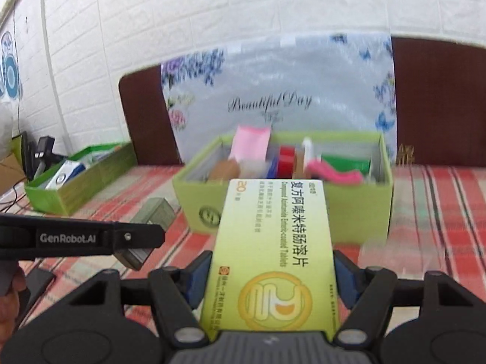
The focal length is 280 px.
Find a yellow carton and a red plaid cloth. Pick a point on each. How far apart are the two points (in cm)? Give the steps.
Yellow carton: at (273, 280), depth: about 12.1 cm
Red plaid cloth: at (476, 226), depth: about 31.0 cm
Difference in the image plane: about 29.0 cm
Depth difference = 31.0 - 12.1 = 18.9 cm
Total distance = sqrt(difference in the image plane^2 + depth difference^2) = sqrt(29.0^2 + 18.9^2) = 34.6 cm
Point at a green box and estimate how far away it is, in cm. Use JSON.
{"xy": [358, 209], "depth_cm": 30.4}
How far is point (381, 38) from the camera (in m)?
0.41
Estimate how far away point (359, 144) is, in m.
0.42
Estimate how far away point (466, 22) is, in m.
0.35
